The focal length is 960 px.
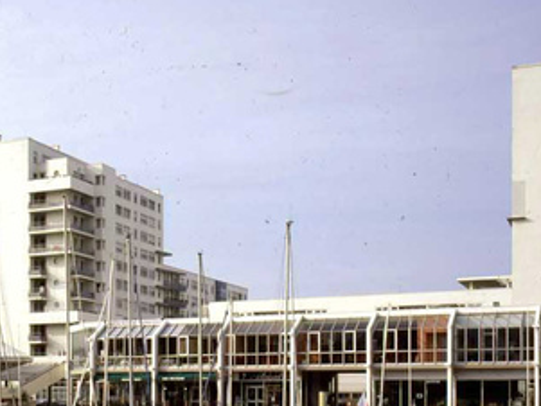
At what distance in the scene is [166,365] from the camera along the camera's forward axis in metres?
75.7

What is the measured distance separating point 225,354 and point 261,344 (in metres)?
2.97

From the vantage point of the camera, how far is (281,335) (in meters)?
73.8

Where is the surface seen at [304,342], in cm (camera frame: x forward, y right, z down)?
(7419, 260, 1080)

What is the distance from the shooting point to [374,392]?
7502cm

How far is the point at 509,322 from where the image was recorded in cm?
7181

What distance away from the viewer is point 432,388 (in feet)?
257

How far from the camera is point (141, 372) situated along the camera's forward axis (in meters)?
76.4

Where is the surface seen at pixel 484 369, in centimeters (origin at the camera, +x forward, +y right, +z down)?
(7121, 1544, 1219)

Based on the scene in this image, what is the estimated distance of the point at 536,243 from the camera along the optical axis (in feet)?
266

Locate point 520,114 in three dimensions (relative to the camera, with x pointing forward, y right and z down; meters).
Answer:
(83.71, 20.48, -7.16)

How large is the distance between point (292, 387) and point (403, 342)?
8.96 m

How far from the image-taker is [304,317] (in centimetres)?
7644

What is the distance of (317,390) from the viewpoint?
3118 inches
